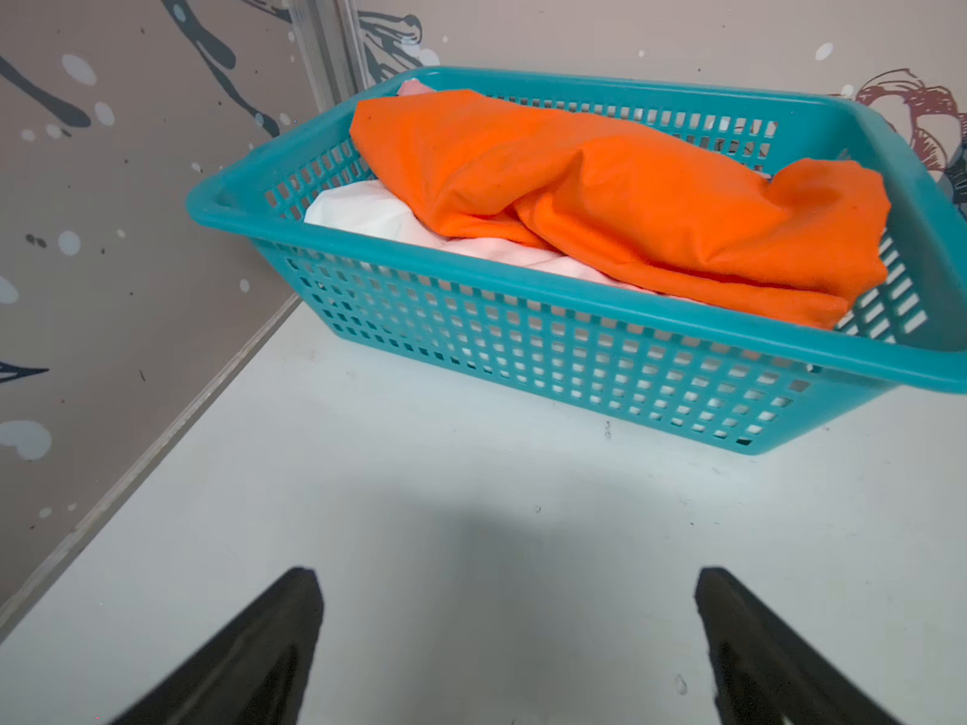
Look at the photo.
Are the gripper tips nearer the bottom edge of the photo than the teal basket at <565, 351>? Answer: Yep.
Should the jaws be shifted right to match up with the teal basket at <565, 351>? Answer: Yep.
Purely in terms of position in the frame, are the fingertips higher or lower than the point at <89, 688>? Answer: Higher.
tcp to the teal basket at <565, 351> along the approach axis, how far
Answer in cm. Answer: Approximately 11.2 centimeters.
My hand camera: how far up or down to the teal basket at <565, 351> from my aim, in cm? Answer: 0.2 centimeters up.
